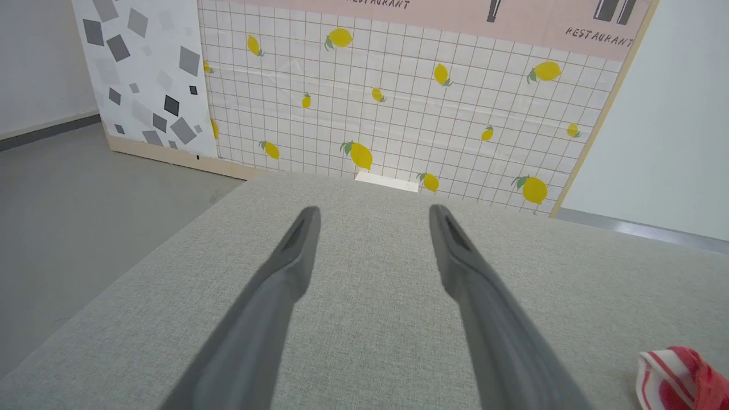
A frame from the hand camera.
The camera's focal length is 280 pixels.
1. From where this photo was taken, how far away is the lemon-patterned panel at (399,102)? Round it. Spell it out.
Eighty-eight centimetres
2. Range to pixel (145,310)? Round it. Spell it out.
Twenty-four centimetres
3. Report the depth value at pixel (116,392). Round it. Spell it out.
Eighteen centimetres
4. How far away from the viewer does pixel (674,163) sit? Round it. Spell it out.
Ninety-five centimetres
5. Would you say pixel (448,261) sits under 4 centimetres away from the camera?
No
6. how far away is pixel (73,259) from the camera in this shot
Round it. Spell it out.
Seventy-five centimetres
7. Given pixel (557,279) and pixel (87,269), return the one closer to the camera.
Pixel (557,279)
